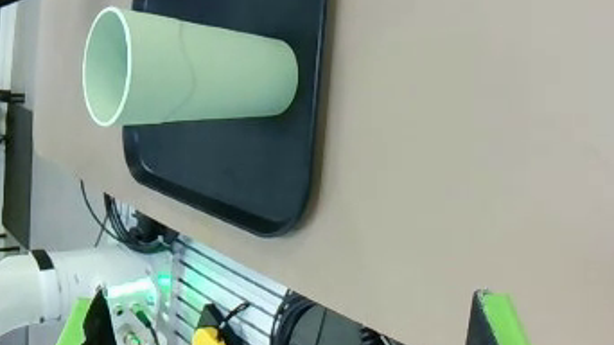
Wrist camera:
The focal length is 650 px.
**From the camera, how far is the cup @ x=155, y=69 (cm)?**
44

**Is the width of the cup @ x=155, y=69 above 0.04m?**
yes

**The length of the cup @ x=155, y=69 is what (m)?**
0.17

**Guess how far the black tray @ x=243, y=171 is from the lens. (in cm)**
60

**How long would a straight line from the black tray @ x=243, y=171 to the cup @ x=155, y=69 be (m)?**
0.18

